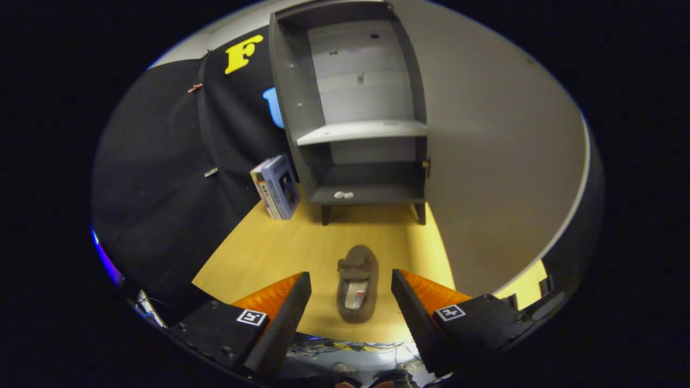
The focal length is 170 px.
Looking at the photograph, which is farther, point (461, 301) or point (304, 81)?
point (304, 81)

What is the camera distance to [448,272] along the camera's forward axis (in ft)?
1.071

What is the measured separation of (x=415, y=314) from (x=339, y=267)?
0.351 metres

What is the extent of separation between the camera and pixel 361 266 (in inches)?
15.09

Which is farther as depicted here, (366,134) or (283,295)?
(366,134)

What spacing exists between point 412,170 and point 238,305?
62.6 centimetres

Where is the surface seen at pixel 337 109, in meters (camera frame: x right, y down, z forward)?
(-0.048, -0.383, 0.596)

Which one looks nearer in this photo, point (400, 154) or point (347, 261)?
point (347, 261)

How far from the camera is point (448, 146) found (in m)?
0.255

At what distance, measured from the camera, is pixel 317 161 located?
56.7 centimetres

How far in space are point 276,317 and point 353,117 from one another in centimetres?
68.7

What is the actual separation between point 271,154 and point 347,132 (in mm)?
506

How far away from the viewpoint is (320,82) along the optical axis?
1.759 ft

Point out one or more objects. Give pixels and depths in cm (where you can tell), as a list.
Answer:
- dark grey shoe cabinet (353,108): 58.3 cm
- yellow wood-grain floor (259,253)
- small whitish scrap (343,194)
- large pale door panel (501,161)
- brown strapped sandal (357,291)
- black cloth wall (161,178)

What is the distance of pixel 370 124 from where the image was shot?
19.52 inches

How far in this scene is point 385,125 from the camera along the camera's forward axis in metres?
0.437

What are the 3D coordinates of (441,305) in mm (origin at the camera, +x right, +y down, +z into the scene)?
(53, 73, 69)

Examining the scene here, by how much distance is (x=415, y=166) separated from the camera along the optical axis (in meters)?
0.597
